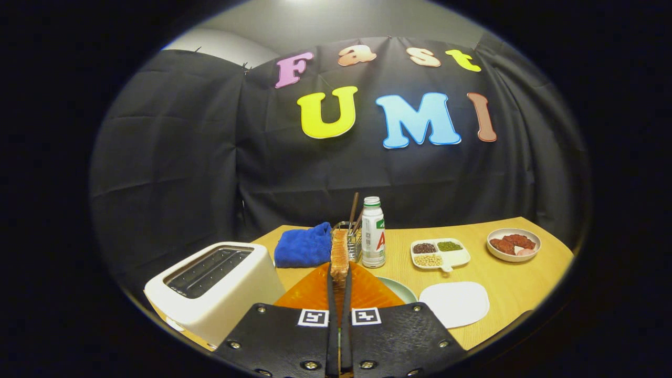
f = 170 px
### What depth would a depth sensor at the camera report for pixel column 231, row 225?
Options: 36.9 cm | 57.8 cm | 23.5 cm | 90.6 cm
90.6 cm

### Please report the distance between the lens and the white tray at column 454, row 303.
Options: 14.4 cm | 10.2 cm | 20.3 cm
20.3 cm

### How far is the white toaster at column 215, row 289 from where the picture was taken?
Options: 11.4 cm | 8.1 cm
11.4 cm

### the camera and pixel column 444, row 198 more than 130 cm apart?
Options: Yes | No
No

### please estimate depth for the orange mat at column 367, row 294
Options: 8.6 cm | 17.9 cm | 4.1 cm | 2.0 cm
8.6 cm

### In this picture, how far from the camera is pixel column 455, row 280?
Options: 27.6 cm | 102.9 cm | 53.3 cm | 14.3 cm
27.6 cm

